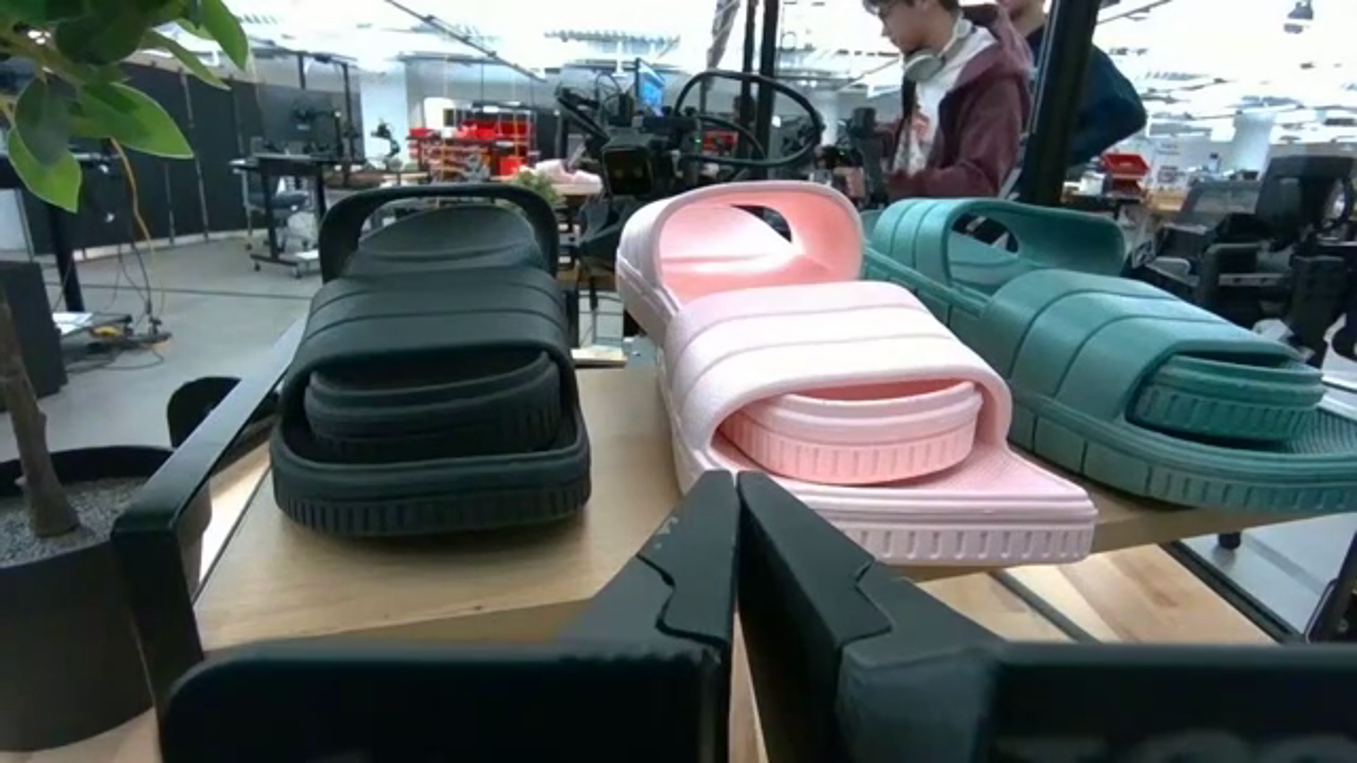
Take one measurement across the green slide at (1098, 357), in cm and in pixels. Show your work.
True span ≈ 22.4 cm
Edges: (889, 210), (1317, 512)
Span in pixels = sqrt((1317 - 889)^2 + (512 - 210)^2) = 524 px
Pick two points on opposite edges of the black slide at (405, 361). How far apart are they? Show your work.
True span ≈ 8.3 cm
Edges: (288, 368), (570, 352)
Span in pixels = sqrt((570 - 288)^2 + (368 - 352)^2) = 282 px
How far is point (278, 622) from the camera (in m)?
0.160
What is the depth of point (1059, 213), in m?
0.332
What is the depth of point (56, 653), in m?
0.278
